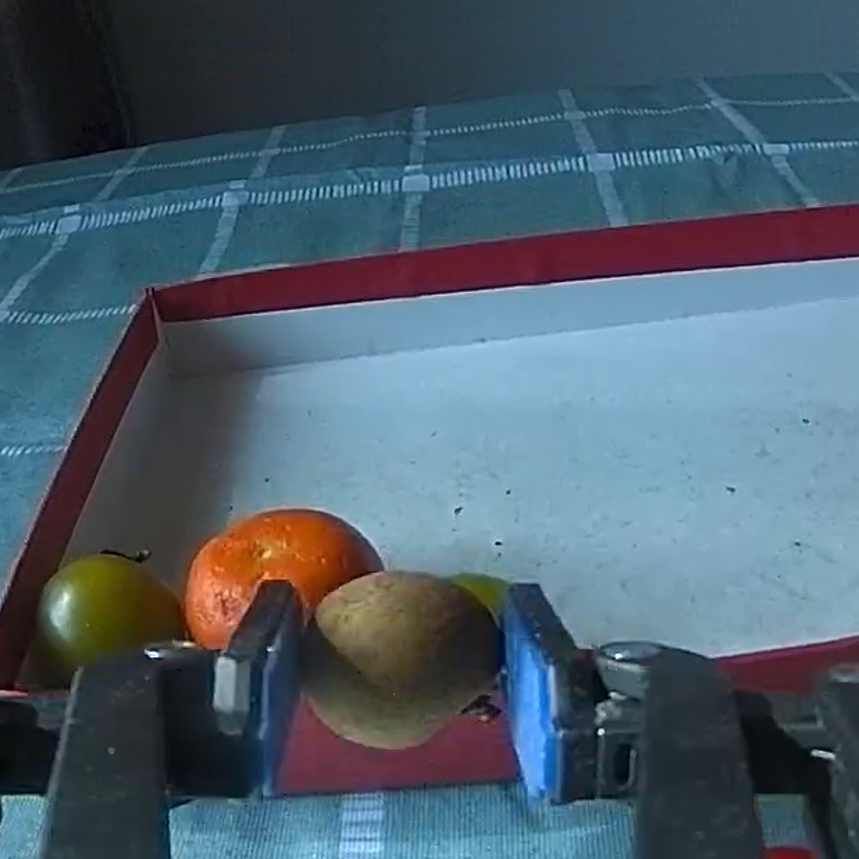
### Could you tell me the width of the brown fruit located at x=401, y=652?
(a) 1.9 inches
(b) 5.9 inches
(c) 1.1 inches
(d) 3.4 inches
c

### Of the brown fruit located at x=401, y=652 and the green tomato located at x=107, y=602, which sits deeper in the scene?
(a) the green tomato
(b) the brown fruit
a

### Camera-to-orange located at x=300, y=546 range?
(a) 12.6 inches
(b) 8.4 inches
b

